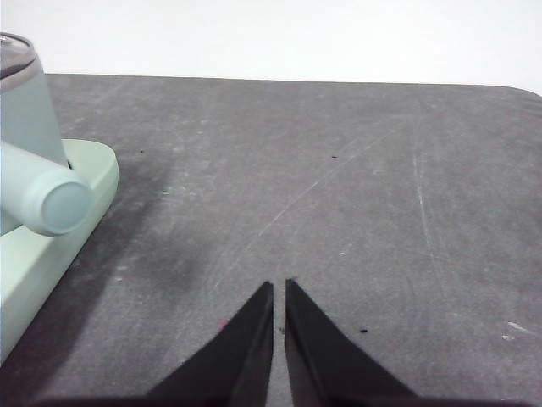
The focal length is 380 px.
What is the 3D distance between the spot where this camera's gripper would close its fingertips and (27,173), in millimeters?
124

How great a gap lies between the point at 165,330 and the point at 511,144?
1.521ft

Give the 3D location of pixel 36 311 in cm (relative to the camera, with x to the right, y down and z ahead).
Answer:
(-14.3, 6.5, 22.7)

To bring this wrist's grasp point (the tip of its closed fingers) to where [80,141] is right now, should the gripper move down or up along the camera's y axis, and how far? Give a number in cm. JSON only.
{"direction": "up", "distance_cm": 8.3}

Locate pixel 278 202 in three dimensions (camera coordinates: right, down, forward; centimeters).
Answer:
(0.0, 0.0, 36.5)

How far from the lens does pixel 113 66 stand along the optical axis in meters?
0.673

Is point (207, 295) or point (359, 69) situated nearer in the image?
point (207, 295)

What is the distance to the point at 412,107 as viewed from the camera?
0.583 m

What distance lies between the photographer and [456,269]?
29.5cm

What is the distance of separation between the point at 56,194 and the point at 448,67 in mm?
668

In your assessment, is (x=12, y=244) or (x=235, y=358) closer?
(x=235, y=358)

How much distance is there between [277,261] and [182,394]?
232mm

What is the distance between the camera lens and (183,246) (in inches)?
12.16

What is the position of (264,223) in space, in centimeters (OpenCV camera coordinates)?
(-1.2, 1.9, 33.6)

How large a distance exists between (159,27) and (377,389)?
0.690m

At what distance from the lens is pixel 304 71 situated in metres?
0.669

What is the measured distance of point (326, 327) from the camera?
0.293ft

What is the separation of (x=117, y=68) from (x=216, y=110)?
0.251m

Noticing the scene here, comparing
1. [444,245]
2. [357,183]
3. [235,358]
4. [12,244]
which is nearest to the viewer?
[235,358]

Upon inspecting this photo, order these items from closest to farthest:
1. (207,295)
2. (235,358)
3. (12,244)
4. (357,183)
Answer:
(235,358) < (12,244) < (207,295) < (357,183)

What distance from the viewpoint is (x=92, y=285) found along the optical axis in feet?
0.892

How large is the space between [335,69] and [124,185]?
437 millimetres

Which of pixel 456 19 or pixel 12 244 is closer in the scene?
pixel 12 244

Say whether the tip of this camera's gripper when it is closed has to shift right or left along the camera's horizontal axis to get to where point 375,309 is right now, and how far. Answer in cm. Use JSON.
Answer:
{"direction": "right", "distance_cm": 6.6}

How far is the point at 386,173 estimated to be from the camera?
1.362 feet

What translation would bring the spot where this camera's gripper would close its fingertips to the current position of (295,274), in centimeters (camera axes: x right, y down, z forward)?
(1.3, 2.5, 16.4)

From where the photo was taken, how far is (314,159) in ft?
1.435
